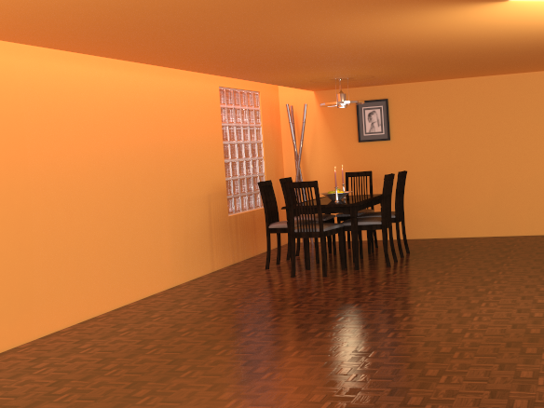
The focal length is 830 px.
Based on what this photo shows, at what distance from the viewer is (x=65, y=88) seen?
5.59 m

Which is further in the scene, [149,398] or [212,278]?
[212,278]

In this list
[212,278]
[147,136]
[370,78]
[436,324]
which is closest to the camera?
[436,324]

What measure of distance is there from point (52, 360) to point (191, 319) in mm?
1098

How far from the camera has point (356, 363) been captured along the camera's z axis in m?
3.99

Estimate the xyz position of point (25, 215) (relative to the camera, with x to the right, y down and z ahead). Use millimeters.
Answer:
(-1501, 72, 5137)

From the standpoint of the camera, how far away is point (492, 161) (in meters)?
8.71

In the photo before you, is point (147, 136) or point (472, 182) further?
point (472, 182)

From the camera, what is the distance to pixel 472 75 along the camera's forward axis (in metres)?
8.52

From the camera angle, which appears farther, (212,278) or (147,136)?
(212,278)

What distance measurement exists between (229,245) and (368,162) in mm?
2087

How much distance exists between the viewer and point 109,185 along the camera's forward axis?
604 cm

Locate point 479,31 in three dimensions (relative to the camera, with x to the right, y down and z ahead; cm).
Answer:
(128, -107, 506)

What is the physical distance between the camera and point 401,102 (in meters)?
9.00

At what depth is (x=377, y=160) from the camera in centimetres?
915

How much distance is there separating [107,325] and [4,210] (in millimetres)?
1026

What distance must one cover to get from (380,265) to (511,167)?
7.53ft

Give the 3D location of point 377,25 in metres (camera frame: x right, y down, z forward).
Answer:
(0.59, -0.99, 4.58)

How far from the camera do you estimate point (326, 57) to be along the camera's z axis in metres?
6.00

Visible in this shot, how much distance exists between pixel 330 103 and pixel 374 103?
148 cm

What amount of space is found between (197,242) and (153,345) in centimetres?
262

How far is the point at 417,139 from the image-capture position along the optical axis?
8973 millimetres

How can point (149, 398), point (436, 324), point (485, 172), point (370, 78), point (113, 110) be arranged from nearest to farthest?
1. point (149, 398)
2. point (436, 324)
3. point (113, 110)
4. point (370, 78)
5. point (485, 172)
